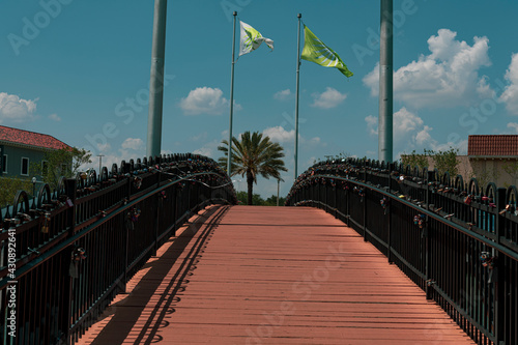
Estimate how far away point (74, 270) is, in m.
4.441
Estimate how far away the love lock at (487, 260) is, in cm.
465.2
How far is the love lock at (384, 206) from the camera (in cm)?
849.2
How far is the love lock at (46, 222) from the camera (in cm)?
389.6
